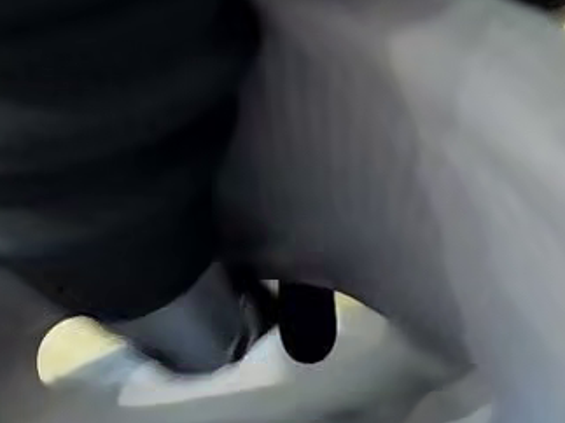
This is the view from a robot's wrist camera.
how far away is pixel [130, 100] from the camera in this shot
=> 2.4 inches
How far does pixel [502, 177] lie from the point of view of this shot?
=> 2.4 inches
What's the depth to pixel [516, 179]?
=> 2.4 inches
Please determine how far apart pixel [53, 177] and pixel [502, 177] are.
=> 2.0 inches
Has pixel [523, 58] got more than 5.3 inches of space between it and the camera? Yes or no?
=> no
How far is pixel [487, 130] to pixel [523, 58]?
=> 0.3 inches
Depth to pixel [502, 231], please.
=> 2.6 inches
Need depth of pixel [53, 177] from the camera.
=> 2.5 inches
